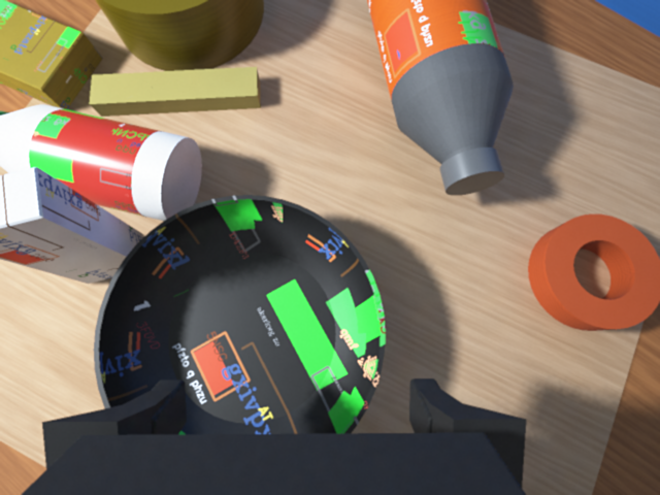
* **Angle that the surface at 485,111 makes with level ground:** 36°
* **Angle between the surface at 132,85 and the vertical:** 90°
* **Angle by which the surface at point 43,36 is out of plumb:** 90°
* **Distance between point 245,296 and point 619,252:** 20 cm
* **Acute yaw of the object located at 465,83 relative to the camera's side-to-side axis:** 80°
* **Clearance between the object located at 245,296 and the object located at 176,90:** 8 cm
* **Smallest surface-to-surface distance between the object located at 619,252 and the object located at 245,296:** 9 cm
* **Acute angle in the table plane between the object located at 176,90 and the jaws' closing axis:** 3°
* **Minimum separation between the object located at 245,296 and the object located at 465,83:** 6 cm
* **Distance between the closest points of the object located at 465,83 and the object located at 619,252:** 4 cm
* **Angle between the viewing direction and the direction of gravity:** 14°
